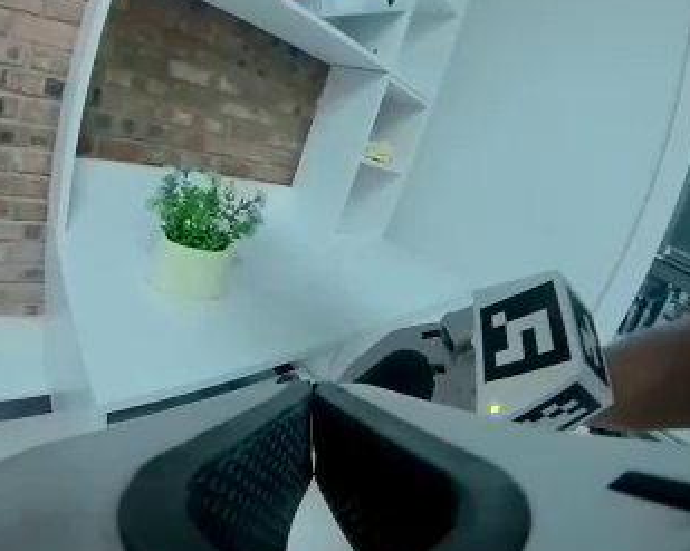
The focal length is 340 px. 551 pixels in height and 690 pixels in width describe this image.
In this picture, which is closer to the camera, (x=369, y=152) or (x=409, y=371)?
(x=409, y=371)

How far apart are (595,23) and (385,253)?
1.175 m

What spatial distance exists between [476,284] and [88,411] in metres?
1.271

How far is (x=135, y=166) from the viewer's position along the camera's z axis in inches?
27.53

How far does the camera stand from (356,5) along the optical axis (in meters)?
0.619

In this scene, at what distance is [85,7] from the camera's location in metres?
0.458

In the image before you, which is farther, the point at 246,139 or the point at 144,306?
the point at 246,139

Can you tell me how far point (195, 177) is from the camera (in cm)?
40.0

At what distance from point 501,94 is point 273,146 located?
0.901 m

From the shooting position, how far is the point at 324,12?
1.887 ft

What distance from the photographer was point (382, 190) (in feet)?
3.866

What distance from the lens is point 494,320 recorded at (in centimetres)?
20.2

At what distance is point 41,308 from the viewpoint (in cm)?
73.4

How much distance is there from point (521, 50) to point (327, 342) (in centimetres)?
131.8

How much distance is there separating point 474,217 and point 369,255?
0.544 meters

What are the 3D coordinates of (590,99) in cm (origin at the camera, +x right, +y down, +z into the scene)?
(89.3, -58.5, 97.1)

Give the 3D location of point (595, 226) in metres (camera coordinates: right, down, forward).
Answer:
(0.865, -0.140, 1.036)

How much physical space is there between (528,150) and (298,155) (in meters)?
0.851

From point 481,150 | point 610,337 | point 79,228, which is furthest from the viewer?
point 481,150

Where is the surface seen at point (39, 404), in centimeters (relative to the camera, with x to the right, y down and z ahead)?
(-92.4, 44.7, 80.1)

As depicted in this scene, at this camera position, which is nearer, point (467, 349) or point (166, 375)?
point (467, 349)

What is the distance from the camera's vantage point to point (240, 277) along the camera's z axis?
1.928 ft

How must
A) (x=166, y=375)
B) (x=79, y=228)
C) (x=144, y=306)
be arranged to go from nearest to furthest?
(x=166, y=375), (x=144, y=306), (x=79, y=228)
